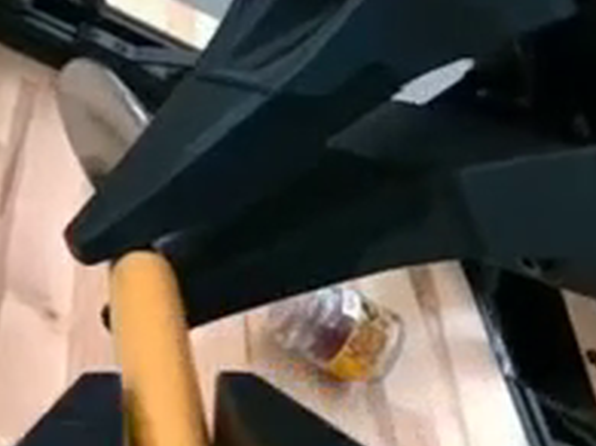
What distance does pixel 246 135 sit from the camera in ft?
0.473

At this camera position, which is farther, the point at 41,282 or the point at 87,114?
the point at 41,282

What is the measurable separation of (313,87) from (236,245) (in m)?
0.026

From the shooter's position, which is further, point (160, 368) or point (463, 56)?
point (463, 56)

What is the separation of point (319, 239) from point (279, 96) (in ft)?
0.078

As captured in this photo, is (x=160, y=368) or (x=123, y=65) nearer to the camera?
(x=160, y=368)

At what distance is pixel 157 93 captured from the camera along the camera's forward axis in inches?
23.49

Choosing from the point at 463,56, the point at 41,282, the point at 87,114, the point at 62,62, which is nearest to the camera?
the point at 463,56

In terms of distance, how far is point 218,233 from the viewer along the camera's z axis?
0.153 m

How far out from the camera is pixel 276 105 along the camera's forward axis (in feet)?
0.473

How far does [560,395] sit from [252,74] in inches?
4.30

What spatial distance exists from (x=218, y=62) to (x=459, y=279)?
0.538 metres

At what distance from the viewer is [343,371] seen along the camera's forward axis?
498mm

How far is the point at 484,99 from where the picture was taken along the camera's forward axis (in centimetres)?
18.2

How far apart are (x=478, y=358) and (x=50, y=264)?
0.284 m

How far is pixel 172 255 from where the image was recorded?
15.0cm

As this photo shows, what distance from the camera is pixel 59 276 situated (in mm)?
442

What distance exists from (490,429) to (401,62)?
0.450m

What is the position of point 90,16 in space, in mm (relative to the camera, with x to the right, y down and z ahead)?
(-129, -129, 606)

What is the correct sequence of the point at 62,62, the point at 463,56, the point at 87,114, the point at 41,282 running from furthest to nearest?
the point at 62,62 > the point at 41,282 > the point at 87,114 > the point at 463,56

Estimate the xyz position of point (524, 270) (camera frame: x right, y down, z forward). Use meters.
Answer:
(0.035, 0.008, 0.171)

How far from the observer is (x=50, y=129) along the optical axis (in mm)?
526

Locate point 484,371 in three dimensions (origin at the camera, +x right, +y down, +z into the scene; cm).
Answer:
(10.4, 8.6, 61.1)
